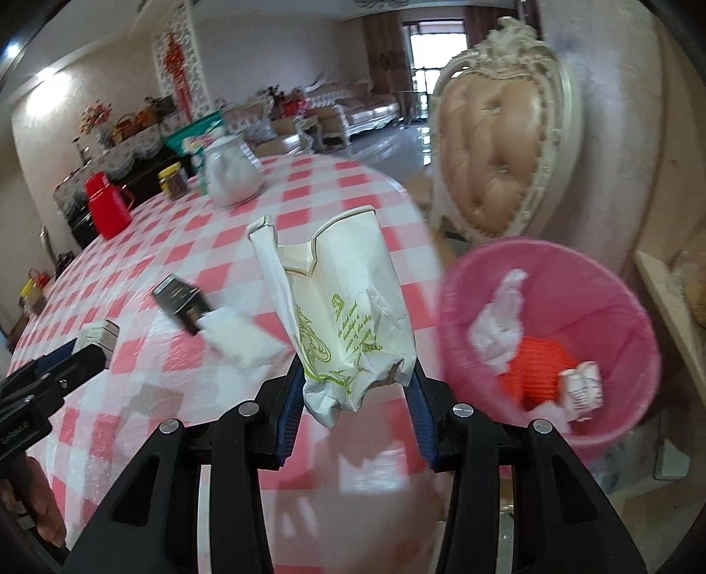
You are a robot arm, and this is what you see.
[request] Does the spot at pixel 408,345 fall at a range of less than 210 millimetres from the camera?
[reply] yes
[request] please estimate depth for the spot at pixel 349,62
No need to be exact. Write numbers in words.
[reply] four thousand thirty-two millimetres
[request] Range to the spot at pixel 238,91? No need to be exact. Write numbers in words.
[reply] two thousand six hundred sixty-six millimetres
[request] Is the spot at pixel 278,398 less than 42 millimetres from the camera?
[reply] no
